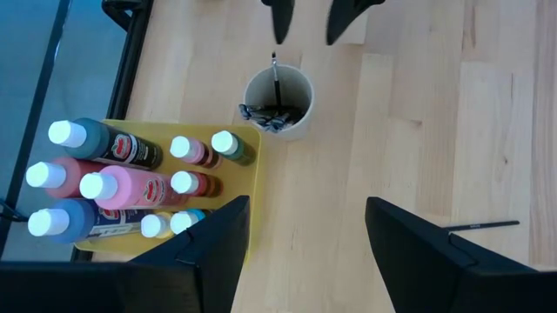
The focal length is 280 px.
(1) To approach the paint bottles at x=130, y=188 from the side away from the round cup, do I come in from the right or left, in the camera view?
[a] left
[b] right
Solution: [a]
(2) In which direction, left or right, would the paint bottles at x=130, y=188 travel across the frame if it were brought toward the middle?
[a] left
[b] right
Solution: [b]
